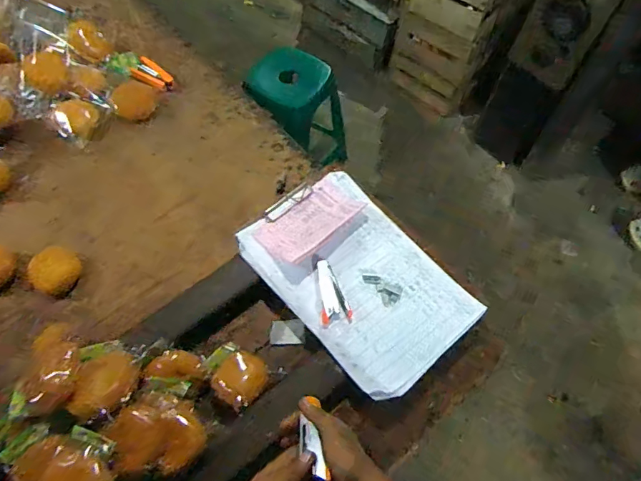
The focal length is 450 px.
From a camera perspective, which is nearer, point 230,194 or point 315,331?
point 315,331

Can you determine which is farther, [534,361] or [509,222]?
[509,222]

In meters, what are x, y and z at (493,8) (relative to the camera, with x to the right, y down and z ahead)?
(0.607, -0.813, 1.592)

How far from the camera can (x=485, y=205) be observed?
5.905 feet

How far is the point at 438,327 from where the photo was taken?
2.136 feet

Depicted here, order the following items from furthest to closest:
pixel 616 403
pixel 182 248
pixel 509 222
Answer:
pixel 509 222, pixel 616 403, pixel 182 248

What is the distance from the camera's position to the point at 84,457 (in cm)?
49.4

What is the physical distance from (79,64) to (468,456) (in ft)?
4.653

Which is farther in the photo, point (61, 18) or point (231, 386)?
point (61, 18)

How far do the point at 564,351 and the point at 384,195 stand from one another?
94.9cm

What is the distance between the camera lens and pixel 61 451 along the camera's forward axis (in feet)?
1.682

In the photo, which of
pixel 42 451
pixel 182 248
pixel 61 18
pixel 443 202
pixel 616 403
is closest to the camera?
pixel 42 451

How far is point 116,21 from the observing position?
3.266 ft

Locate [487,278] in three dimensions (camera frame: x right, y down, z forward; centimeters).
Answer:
(62.1, 14.2, 168.6)

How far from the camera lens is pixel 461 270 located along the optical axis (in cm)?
174.9

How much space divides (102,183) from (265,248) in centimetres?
35.9

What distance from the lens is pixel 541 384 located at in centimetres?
145.3

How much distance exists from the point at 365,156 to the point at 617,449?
4.633 ft

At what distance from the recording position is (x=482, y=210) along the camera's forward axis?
180.0cm

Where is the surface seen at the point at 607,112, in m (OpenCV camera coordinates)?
(1.041, -0.466, 1.646)

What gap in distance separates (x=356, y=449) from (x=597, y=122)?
1687mm

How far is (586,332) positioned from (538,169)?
667 mm

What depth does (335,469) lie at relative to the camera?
0.452 meters
